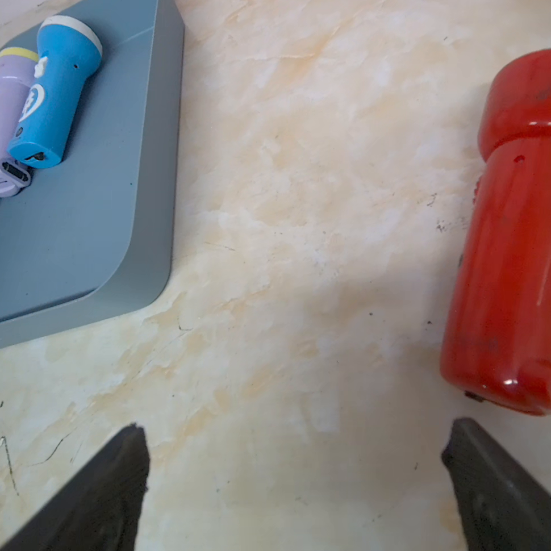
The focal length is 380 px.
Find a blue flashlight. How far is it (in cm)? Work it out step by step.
Location: (71, 52)
Edge pixels: (37, 167), (76, 19)
Size in pixels = sqrt((76 - 37)^2 + (167 - 19)^2) = 153 px
Physical size ≈ 11.9 cm
Distance from the camera = focal length * physical size / size in pixels = 380 * 11.9 / 153 = 29.6 cm
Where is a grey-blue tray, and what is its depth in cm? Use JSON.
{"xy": [29, 265], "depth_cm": 27.1}
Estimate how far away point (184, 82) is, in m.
0.299
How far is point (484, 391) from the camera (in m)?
0.122
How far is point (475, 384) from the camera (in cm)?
12.4
